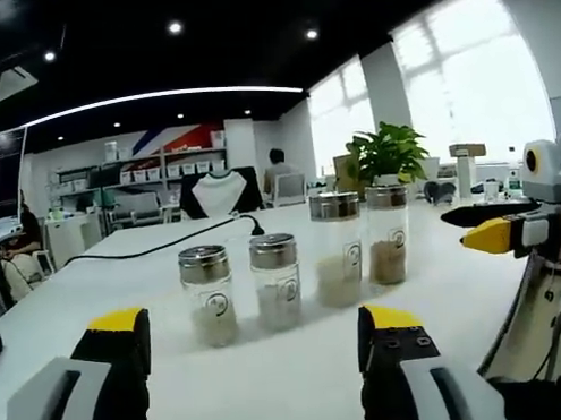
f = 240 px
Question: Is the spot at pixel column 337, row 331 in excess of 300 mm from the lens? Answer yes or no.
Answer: no

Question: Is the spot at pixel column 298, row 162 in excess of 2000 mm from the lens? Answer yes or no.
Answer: yes

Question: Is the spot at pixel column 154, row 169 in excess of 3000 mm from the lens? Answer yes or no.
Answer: yes

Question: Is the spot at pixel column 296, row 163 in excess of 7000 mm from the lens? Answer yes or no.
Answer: no

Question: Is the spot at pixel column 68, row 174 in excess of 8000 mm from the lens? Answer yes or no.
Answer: no

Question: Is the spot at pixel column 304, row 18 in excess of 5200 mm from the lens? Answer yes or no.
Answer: no

